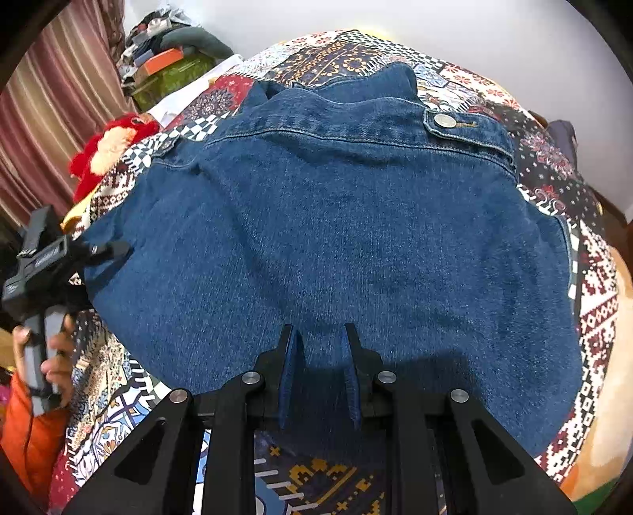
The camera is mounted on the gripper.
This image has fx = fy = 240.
<question>Please tell me the depth of the spot at pixel (408, 201) as seen from the camera. (Unit: centimetres)</question>
<answer>13.7 cm.</answer>
<question>What is the depth value of the metal button? (Unit: centimetres)
(Use "NOT_FOUND" if it's out of view.)</question>
<answer>13.8 cm.</answer>
<question>Work out how far the spot at pixel (491, 363) is from the patchwork quilt seen at (348, 59). (Unit: centimetres)
(Use "NOT_FOUND" if it's out of view.)</question>
<answer>50.6 cm.</answer>
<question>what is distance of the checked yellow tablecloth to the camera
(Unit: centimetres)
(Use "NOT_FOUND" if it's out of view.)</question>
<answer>NOT_FOUND</answer>
